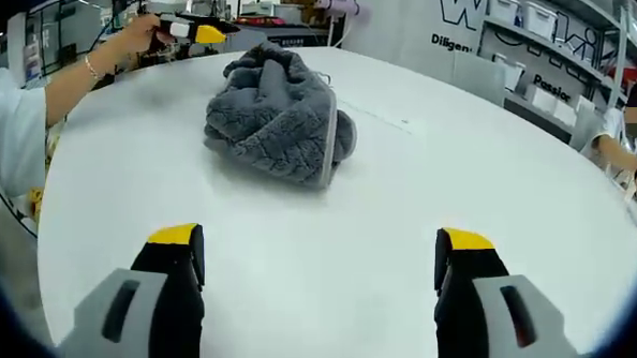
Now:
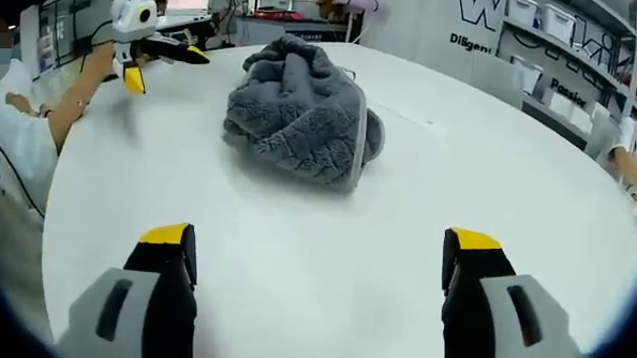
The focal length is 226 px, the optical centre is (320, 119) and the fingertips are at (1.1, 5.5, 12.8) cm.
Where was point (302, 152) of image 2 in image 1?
[276, 153]
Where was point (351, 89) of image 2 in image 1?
[323, 92]
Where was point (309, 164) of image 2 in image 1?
[282, 164]
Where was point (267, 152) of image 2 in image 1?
[244, 154]
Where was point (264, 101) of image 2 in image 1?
[239, 106]
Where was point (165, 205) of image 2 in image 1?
[152, 207]
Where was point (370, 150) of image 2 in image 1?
[342, 150]
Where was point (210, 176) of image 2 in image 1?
[192, 178]
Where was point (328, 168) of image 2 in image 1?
[301, 167]
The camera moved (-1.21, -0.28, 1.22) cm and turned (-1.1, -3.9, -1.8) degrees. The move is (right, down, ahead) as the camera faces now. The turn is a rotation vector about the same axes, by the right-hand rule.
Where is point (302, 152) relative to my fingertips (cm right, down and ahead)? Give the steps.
In image 1: (276, 153)
Lens distortion: too large to triangulate
Depth ≈ 19.7 cm
Right of the camera = (x − centre x) × depth / focal length = (302 − 320) × 19.7 / 226 = -1.6 cm
Down from the camera = (y − centre y) × depth / focal length = (152 − 119) × 19.7 / 226 = 2.9 cm
From the fingertips = (right, down, depth) − fingertips = (-1.6, 2.9, 19.7) − (1.1, 5.5, 12.8) = (-2.7, -2.6, 6.9) cm
Between the fingers? no
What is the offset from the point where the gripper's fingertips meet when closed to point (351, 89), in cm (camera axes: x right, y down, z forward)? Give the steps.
In image 1: (323, 92)
Lens distortion: small
With the camera's turn undone = (323, 92) rotated by (1.1, 3.9, 1.8) degrees = (339, 88)
Shift in x = 339 − 351 = -12 px
Pixels from centre = 339 − 320 = 19 px
Depth = (focal length × move right − pixels from centre × move ahead) / shift = (226 × (-1.21) − 19 × 1.22) / (-12) = (-273.46 − 23.18) / (-12) = -296.64 / (-12) = 24.7 cm
Right of the camera = (x − centre x) × depth / focal length = (351 − 320) × 24.7 / 226 = 3.4 cm
Down from the camera = (y − centre y) × depth / focal length = (89 − 119) × 24.7 / 226 = -3.3 cm
From the fingertips = (right, down, depth) − fingertips = (3.4, -3.3, 24.7) − (1.1, 5.5, 12.8) = (2.3, -8.8, 11.9) cm
Between the fingers? no
